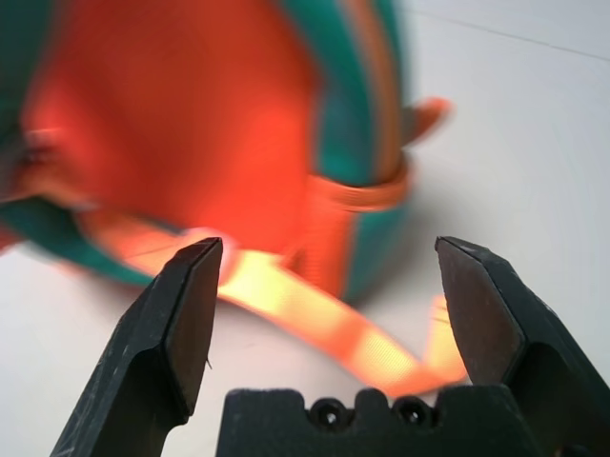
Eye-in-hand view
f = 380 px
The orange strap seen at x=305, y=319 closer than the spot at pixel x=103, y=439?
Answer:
No.
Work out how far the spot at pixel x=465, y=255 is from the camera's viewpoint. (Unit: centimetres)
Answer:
It's 10.1 cm away.
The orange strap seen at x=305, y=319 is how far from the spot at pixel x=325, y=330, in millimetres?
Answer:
Estimated: 13 mm.
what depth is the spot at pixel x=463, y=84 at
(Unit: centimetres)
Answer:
Roughly 39.1 cm from the viewpoint.
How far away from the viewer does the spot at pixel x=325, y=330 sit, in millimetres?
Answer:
I'd estimate 201 mm.
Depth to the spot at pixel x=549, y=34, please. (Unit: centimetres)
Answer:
Maybe 43.2 cm.
